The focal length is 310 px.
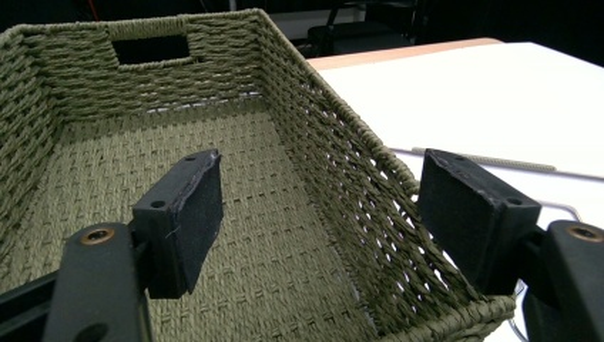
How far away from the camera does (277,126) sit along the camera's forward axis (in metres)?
0.382

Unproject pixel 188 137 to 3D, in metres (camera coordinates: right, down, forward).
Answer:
(-0.133, -0.040, 0.362)

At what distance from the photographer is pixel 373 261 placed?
7.57 inches

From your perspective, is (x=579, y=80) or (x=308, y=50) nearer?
(x=579, y=80)

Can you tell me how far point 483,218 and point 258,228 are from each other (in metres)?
0.208

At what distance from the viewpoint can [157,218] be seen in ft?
0.232

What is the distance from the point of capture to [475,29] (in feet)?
4.503

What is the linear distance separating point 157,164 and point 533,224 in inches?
12.86

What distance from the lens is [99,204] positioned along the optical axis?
281mm

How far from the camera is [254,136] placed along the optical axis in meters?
0.370

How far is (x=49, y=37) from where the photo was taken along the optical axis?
318 mm

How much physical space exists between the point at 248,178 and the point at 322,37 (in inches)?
44.46

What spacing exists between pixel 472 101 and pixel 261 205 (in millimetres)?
367

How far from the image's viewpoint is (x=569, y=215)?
0.965 ft

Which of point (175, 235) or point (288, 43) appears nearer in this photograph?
point (175, 235)

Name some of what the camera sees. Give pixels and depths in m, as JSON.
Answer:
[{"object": "basket", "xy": [235, 228], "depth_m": 0.264}]

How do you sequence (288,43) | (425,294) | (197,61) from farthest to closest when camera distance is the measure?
(197,61), (288,43), (425,294)

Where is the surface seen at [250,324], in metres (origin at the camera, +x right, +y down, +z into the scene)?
(-0.035, 0.102, 0.205)
